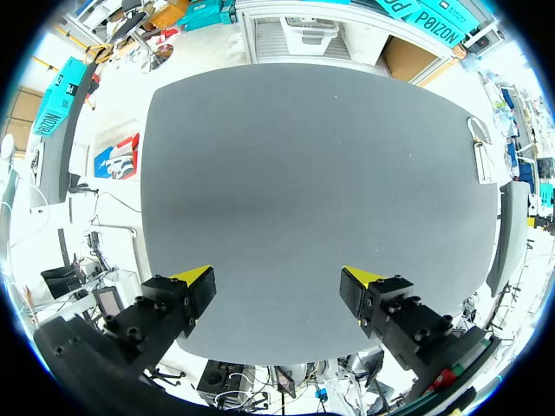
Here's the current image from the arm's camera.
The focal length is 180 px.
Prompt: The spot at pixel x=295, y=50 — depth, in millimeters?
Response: The depth is 829 millimeters.

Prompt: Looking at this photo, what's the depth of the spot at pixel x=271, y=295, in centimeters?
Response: Looks like 32.5 centimeters.

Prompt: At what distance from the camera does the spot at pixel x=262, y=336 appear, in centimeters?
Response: About 33.1 centimeters from the camera.

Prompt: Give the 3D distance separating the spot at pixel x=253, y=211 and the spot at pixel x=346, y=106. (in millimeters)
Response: It's about 277 millimeters.

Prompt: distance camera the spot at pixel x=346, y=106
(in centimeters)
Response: I'd say 31.0 centimeters.

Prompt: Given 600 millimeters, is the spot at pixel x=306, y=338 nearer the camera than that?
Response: yes

